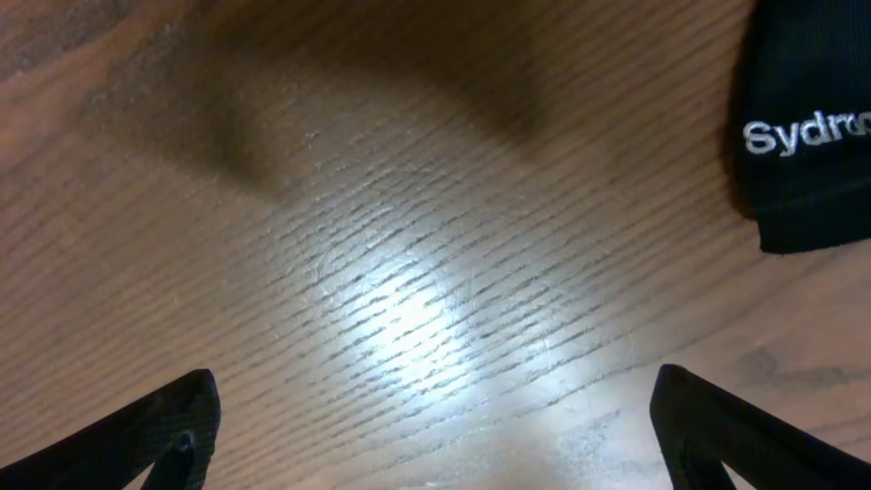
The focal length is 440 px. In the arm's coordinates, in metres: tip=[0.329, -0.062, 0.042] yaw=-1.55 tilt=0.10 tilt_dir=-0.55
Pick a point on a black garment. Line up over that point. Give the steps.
Black garment: at (799, 127)
Where the gripper would land: (423, 293)
Error right in the image ≈ 0.103 m
Error up in the image ≈ 0.055 m
Image right, in the arm's axes = (cos(yaw), sin(yaw)) = (cos(-1.55), sin(-1.55)) = (0.021, -1.000)
Image up, in the arm's axes = (-sin(yaw), cos(yaw)) = (1.000, 0.021)
Move = error right * image right + error up * image up = 0.103 * (0.021, -1.000) + 0.055 * (1.000, 0.021) = (0.057, -0.102) m
Target = tip + move = (0.329, -0.062) + (0.057, -0.102) = (0.386, -0.164) m
Length of the move = sqrt(0.057^2 + (-0.102)^2) = 0.117 m
Lined up before the move (within 0.02 m)? 0.117 >= 0.02, so no
